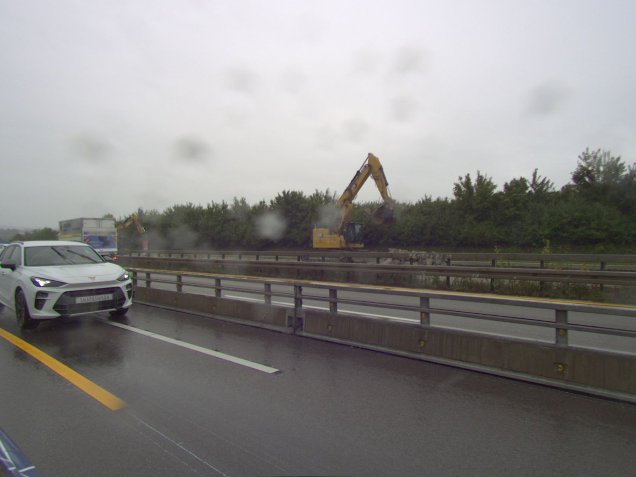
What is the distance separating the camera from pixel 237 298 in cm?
1087

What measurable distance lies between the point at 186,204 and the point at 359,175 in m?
45.5

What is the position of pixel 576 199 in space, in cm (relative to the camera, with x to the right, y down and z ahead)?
(2151, -317, 3356)

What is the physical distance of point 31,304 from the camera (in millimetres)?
7241

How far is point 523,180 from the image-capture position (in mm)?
36198

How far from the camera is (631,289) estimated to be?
1011 centimetres

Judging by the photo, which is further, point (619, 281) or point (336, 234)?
point (336, 234)

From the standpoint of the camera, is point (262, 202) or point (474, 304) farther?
point (262, 202)

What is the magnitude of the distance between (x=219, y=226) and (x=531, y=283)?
175ft

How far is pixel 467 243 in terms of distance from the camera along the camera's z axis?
37673mm

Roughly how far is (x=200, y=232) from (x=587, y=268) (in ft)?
186

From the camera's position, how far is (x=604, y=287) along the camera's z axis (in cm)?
1061

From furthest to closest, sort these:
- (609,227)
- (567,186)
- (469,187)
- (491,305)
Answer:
(469,187), (567,186), (609,227), (491,305)

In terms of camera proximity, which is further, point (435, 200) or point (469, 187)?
point (435, 200)

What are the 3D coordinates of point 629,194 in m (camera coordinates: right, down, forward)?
(23.47, -3.19, 30.47)

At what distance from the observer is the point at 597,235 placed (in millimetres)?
30443

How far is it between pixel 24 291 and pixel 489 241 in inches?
1402

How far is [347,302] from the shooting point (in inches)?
390

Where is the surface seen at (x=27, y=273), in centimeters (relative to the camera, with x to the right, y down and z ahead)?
(-550, 65, 738)

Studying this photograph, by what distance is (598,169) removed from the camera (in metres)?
33.0

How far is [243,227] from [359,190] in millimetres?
30026

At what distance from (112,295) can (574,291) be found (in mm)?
11651

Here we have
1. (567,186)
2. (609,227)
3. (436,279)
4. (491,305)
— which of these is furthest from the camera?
(567,186)
